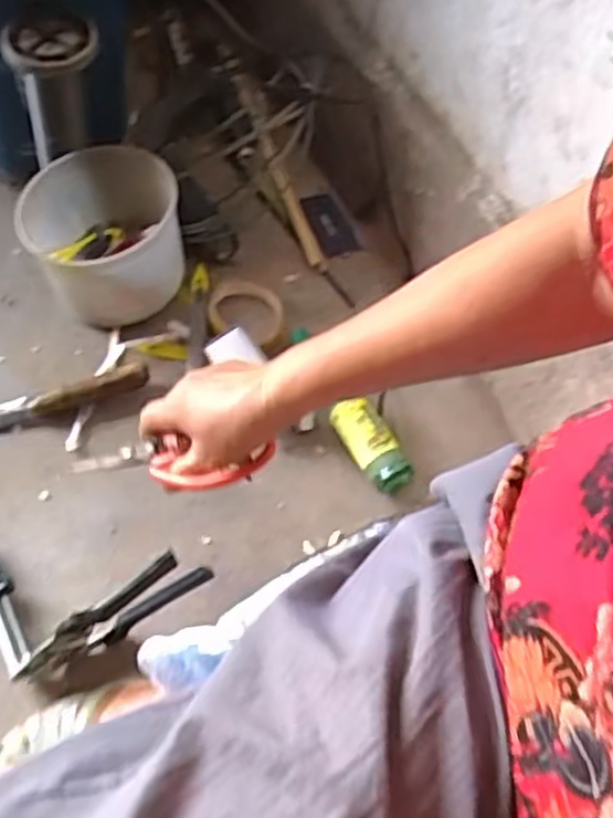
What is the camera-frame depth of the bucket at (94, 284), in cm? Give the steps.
Edge pixels: (100, 145), (100, 329)
True size across the line of sight ≈ 19.4 cm
Size in pixels = 329 − 145 = 184 px
Focal length ≈ 790 px
Distance = focal length × true size / size in pixels = 790 × 19.4 / 184 = 83.3 cm
